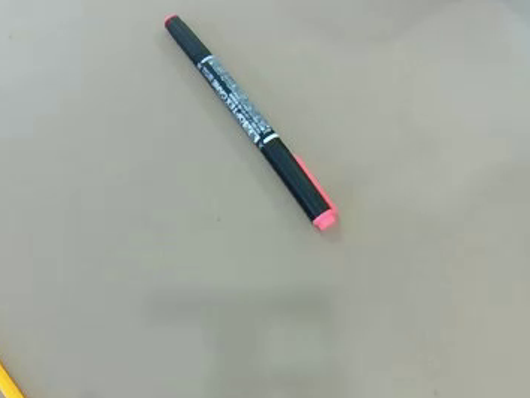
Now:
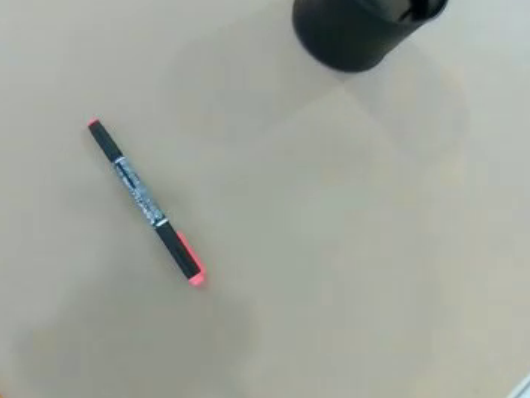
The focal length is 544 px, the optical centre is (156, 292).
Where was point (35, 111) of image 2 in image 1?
[95, 16]
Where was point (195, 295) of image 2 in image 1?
[322, 241]
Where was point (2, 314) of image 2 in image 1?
[37, 276]
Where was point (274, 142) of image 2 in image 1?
[413, 44]
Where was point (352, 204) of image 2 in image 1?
[525, 124]
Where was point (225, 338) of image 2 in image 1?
[370, 312]
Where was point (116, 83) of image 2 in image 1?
out of view
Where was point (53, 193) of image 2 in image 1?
[116, 109]
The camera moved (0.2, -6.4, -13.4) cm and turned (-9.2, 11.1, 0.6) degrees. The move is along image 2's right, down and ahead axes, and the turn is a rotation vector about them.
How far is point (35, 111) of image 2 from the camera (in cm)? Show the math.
Match in image 1: (95, 16)
Lens distortion: too large to triangulate
Estimated depth ≈ 36.8 cm
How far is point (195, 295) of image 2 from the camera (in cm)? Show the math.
Match in image 1: (322, 241)
Lens distortion: too large to triangulate
Estimated depth ≈ 38.1 cm
